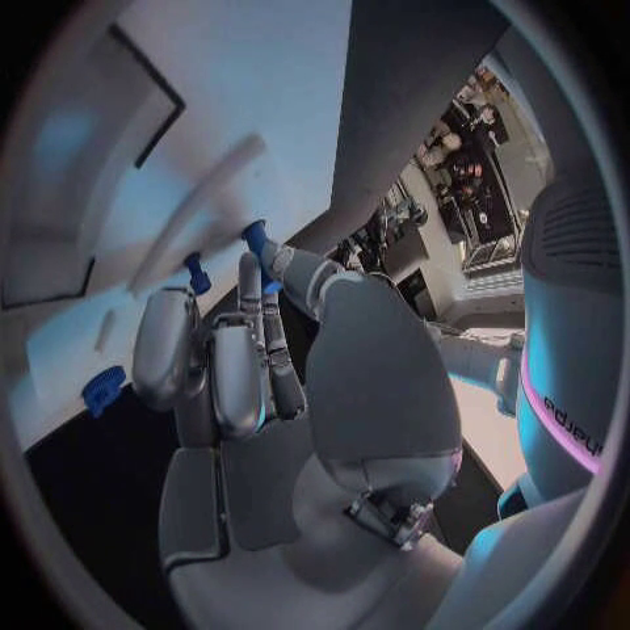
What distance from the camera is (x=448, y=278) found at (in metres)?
2.457

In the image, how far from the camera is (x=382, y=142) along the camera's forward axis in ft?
0.457

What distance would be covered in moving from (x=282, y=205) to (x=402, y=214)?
1608 millimetres

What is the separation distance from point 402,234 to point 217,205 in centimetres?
164.1

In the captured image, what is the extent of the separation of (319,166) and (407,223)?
1583 millimetres

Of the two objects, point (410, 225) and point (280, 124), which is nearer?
point (280, 124)

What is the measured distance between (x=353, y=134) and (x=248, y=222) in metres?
0.099

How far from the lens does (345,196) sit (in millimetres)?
227

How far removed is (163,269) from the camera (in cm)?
8.6

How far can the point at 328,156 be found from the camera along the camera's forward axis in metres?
0.115

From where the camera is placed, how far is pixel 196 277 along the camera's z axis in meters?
0.098

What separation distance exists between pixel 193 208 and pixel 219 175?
0.060 feet

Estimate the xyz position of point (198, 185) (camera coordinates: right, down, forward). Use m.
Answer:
(-0.050, -0.047, 0.062)

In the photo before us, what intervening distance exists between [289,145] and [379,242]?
0.652 m

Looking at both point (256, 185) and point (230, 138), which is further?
point (256, 185)

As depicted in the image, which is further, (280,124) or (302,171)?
(302,171)

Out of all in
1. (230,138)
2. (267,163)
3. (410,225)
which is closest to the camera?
(230,138)

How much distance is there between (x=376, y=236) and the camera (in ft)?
2.140

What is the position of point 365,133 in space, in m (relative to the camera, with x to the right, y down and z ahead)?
(0.046, -0.120, 0.112)

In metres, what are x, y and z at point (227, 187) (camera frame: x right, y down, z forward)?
(-0.043, -0.053, 0.076)

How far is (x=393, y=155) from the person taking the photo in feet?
0.590

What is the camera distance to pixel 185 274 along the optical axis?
10.9 cm

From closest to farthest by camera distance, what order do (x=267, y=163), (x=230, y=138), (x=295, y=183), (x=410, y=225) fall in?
(x=230, y=138) < (x=267, y=163) < (x=295, y=183) < (x=410, y=225)
